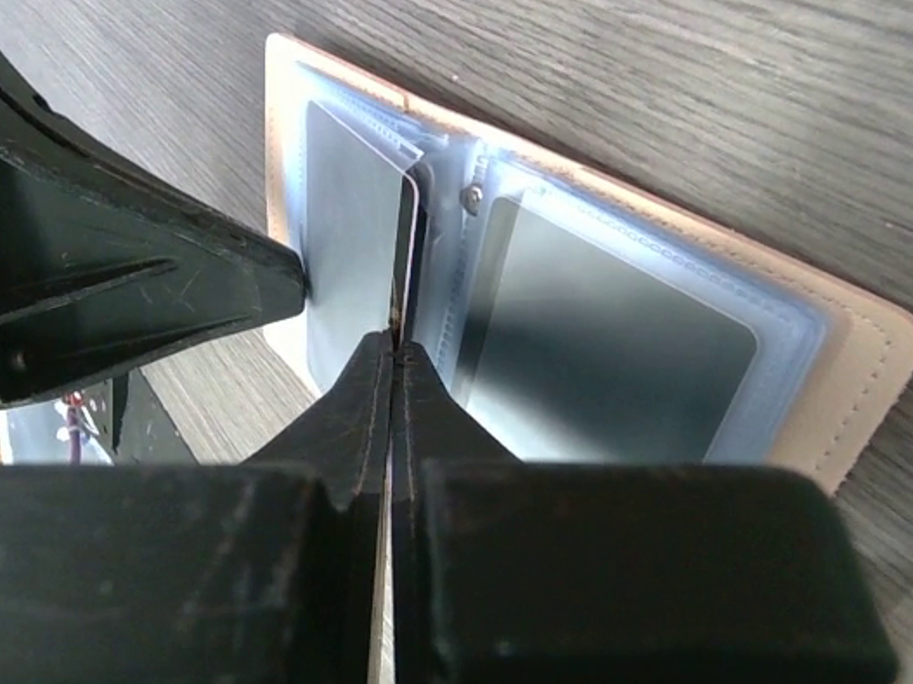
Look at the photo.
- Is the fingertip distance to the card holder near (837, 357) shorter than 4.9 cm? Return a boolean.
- false
